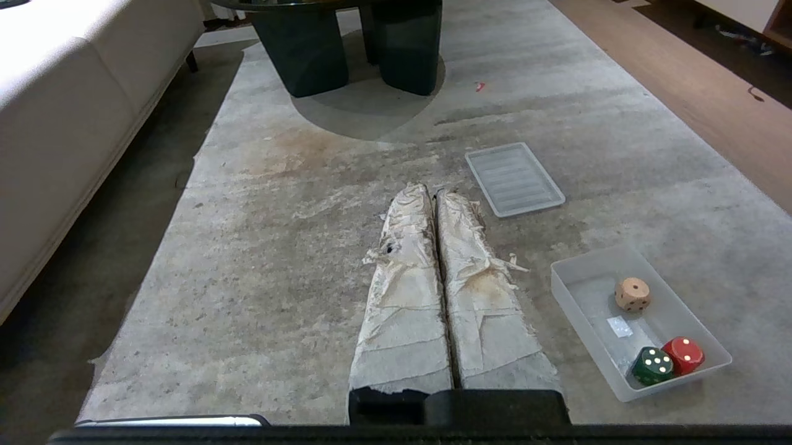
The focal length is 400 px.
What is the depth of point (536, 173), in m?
1.078
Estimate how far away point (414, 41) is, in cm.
129.4
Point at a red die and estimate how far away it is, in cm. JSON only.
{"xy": [683, 355], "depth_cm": 65.5}
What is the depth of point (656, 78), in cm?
135.4
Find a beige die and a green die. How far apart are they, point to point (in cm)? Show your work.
Beige die: at (632, 295), depth ≈ 74.3 cm
Green die: at (653, 364), depth ≈ 64.9 cm
Gap in the image plane ≈ 10.1 cm
Depth gap = 74.3 − 64.9 = 9.4 cm
Distance = √(gap in the image plane² + depth gap²) = √(10.1² + 9.4²) = 13.8 cm
